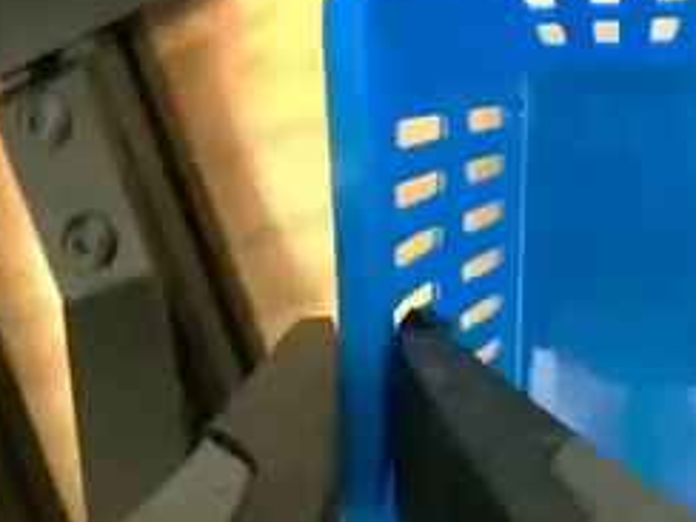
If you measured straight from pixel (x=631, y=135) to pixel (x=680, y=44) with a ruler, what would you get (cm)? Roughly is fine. About 2 cm.
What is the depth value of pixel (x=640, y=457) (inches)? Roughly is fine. Approximately 6 in.
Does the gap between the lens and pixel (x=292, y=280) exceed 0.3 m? No.
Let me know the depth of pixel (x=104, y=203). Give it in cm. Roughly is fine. It's about 14 cm away.
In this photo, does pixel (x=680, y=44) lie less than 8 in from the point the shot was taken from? Yes.
